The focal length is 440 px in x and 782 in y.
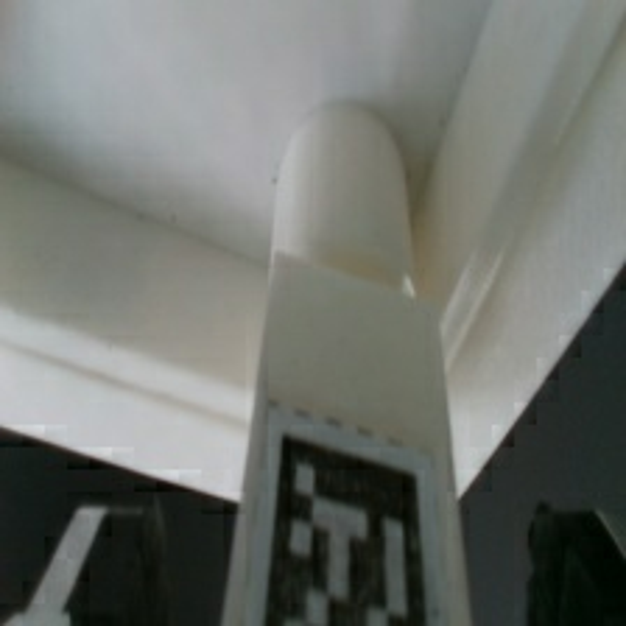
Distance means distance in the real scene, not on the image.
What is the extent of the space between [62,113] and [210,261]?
38mm

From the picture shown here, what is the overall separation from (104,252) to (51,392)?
0.022m

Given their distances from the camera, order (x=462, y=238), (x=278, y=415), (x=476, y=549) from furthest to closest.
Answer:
(x=476, y=549) → (x=462, y=238) → (x=278, y=415)

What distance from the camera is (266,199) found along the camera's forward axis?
108 millimetres

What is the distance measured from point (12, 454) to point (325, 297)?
14.9 centimetres

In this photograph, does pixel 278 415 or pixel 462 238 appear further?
pixel 462 238

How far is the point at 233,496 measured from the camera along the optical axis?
11.9 cm

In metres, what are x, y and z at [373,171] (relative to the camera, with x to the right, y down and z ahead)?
(0.011, -0.016, 0.090)

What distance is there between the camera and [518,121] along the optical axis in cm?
7.6

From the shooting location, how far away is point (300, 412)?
0.063 meters

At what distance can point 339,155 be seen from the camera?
0.295ft

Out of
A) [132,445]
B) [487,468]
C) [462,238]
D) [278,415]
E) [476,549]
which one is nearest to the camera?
[278,415]

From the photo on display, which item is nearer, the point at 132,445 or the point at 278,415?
the point at 278,415

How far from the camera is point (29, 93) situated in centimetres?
10.0

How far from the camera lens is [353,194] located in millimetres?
86

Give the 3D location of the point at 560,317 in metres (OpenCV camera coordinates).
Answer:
(0.049, 0.001, 0.090)

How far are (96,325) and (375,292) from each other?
0.060 m

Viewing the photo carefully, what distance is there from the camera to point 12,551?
193 millimetres

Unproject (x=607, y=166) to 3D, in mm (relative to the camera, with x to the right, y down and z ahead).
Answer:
(49, -13, 75)

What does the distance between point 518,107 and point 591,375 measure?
94 mm

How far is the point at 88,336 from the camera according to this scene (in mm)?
93

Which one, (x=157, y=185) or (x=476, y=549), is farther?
(x=476, y=549)

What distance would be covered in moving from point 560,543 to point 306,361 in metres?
0.047
